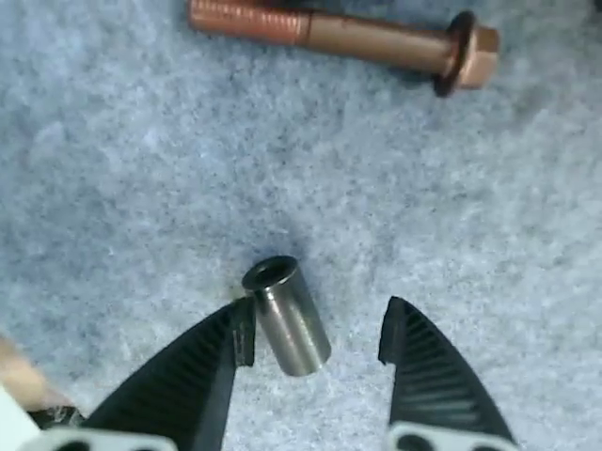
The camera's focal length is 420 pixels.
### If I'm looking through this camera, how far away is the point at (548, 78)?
Somewhere near 12.0 cm.

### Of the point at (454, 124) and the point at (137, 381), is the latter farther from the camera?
No

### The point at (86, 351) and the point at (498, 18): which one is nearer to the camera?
The point at (498, 18) is in front.

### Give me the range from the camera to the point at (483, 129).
Maybe 12.5 cm.

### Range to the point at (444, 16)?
The point at (444, 16) sits about 11.3 cm away.

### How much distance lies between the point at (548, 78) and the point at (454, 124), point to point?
About 2.8 cm, straight-line.

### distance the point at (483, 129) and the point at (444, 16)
My estimate is 3.4 cm.

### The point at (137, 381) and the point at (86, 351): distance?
roughly 6.9 cm

